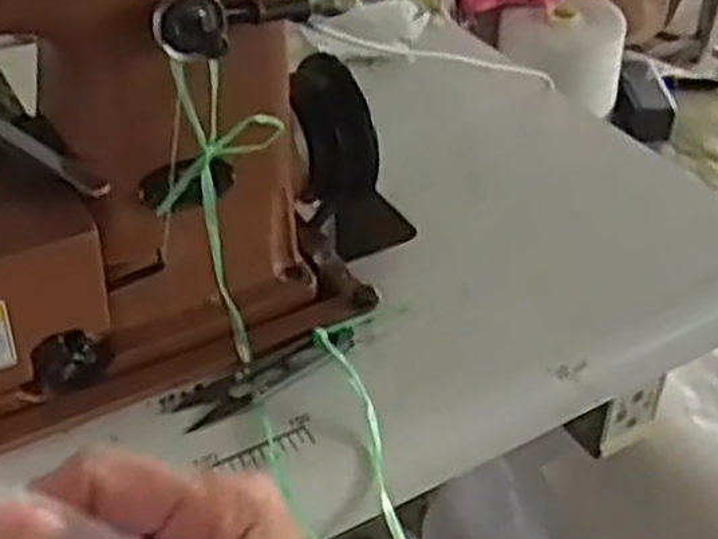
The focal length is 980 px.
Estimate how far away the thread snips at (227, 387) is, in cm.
50.5
